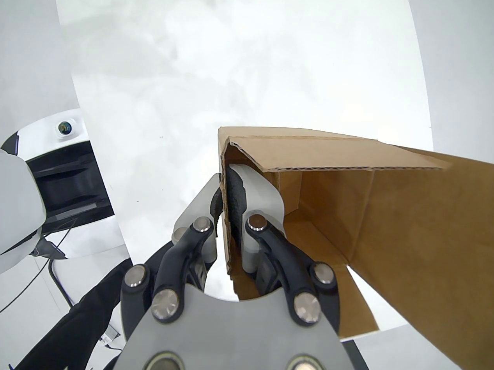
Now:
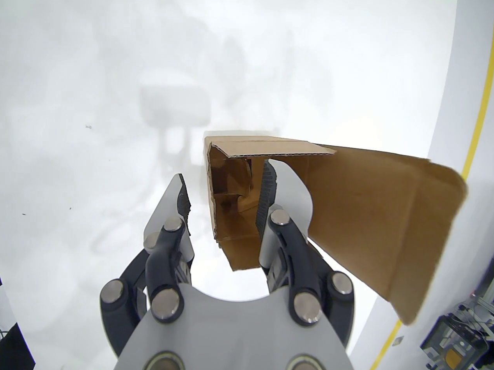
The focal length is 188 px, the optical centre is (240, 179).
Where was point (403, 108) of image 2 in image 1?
[374, 35]
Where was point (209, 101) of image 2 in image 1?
[221, 93]
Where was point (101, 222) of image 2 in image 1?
[180, 193]
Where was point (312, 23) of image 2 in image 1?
[270, 13]
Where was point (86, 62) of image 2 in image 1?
[148, 98]
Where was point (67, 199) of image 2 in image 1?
[158, 183]
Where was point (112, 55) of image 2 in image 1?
[160, 89]
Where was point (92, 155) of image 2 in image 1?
[165, 151]
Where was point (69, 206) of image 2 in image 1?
[160, 187]
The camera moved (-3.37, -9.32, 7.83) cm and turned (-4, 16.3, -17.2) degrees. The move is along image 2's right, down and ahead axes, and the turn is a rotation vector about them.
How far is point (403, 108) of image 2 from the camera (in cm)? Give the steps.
Match in image 1: (374, 35)
Lens distortion: too large to triangulate
Depth by eye ≈ 25.0 cm
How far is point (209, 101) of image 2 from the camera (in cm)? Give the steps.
Match in image 1: (221, 93)
Lens distortion: small
With the camera's turn undone = (221, 93) rotated by (4, -16.3, 17.2) degrees = (195, 61)
Parallax in y = 61 - 101 = -40 px
Pixels from centre = 61 - 179 = -118 px
Depth = (focal length × move down - pixels from centre × move ahead) / parallax = (188 × (-9.32) - (-118) × 7.83) / (-40) = (-1752.16 - (-923.94)) / (-40) = -828.22 / (-40) = 20.7 cm
